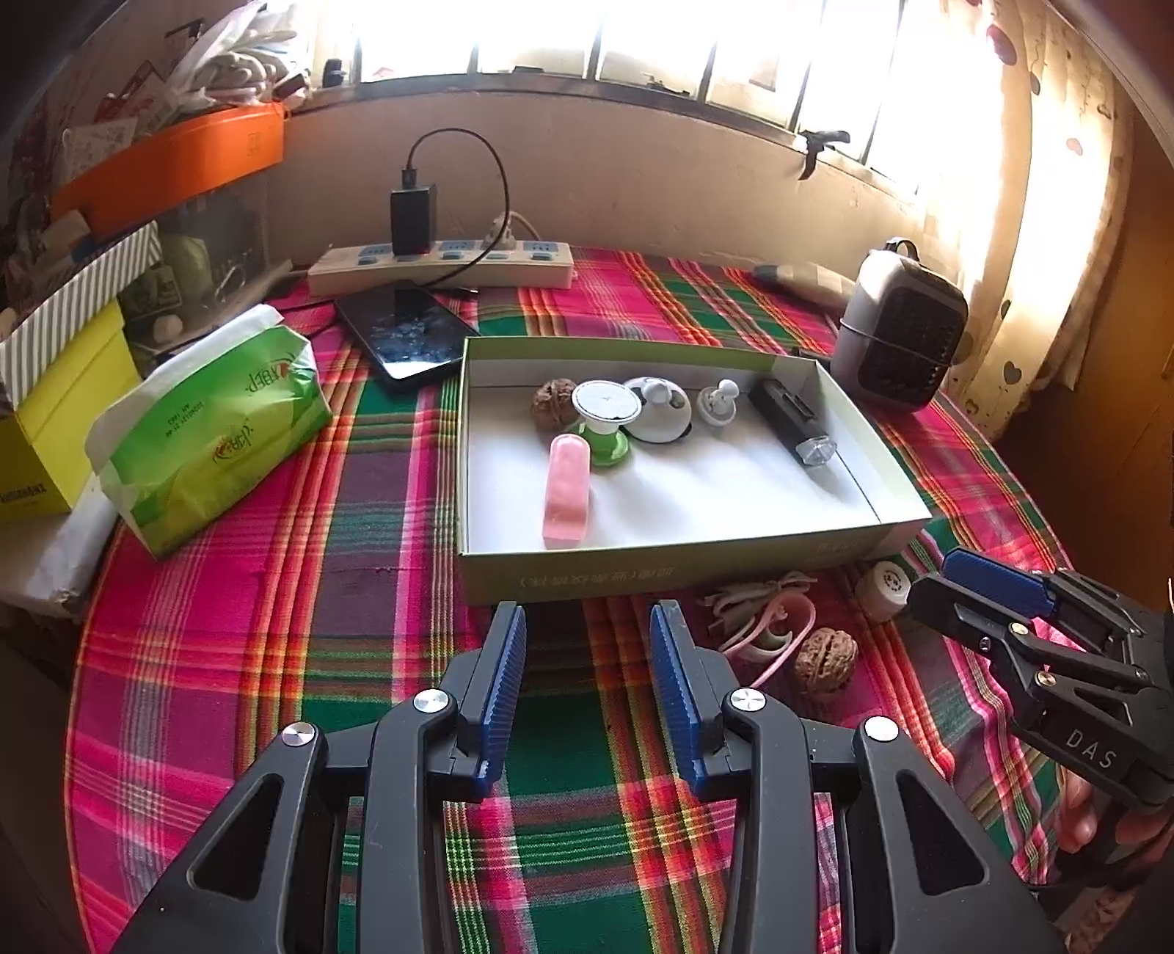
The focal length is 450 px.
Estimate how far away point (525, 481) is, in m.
0.22
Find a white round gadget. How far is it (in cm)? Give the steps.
Location: (661, 411)
Edge pixels: (657, 377), (658, 444)
Span in pixels = √((658 − 657)² + (444 − 377)²) = 67 px
Physical span ≈ 3.7 cm
Depth = focal length × physical span ÷ span in pixels = 450 × 3.7 ÷ 67 = 24.9 cm
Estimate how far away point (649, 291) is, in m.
0.41
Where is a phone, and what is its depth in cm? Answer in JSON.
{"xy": [412, 337], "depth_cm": 28.0}
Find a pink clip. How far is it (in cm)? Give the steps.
Location: (567, 488)
Edge pixels: (545, 490), (590, 494)
Span in pixels = √((590 − 545)² + (494 − 490)²) = 45 px
Physical span ≈ 1.8 cm
Depth = focal length × physical span ÷ span in pixels = 450 × 1.8 ÷ 45 = 18.0 cm
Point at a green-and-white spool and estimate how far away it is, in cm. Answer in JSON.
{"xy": [606, 418], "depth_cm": 20.8}
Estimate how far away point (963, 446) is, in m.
0.33
